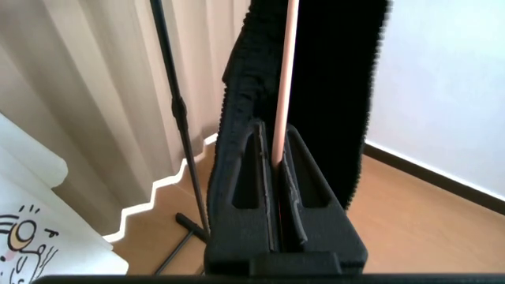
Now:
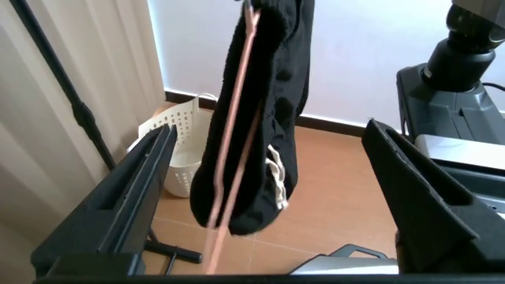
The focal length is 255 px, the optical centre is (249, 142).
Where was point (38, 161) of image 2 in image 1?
[135, 136]
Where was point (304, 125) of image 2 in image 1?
[384, 161]
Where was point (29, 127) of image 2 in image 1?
[136, 107]
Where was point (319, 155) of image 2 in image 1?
[395, 199]
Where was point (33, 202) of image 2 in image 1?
[124, 169]
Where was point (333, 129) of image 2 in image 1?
[418, 174]
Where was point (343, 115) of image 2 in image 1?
[435, 162]
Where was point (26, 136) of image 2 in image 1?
[132, 115]
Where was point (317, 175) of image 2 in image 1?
[387, 220]
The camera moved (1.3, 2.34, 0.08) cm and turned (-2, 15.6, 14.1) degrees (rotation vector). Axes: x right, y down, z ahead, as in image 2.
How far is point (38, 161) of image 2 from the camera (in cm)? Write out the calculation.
In image 1: (135, 136)
Lens distortion: small
With the camera's turn undone = (135, 136) rotated by (2, -15.6, -14.1) degrees = (40, 168)
Shift in y = 168 - 161 = 7 px, too small to triangulate
Estimated depth ≈ 87.8 cm
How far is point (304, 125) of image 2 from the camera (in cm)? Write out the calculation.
In image 1: (384, 161)
Lens distortion: small
With the camera's turn undone = (384, 161) rotated by (2, -15.6, -14.1) degrees = (305, 128)
Shift in y = 128 - 125 = 3 px, too small to triangulate
Estimated depth ≈ 174.3 cm
